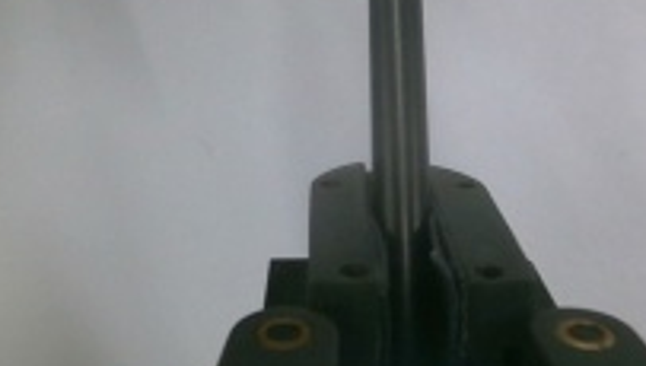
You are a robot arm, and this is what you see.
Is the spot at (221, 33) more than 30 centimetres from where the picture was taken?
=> no
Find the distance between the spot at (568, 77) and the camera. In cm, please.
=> 18.1 centimetres
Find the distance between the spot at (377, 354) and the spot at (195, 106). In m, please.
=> 0.135 metres
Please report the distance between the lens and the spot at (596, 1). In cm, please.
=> 18.8 centimetres
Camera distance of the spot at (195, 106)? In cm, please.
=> 19.7 centimetres
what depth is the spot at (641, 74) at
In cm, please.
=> 17.8 centimetres
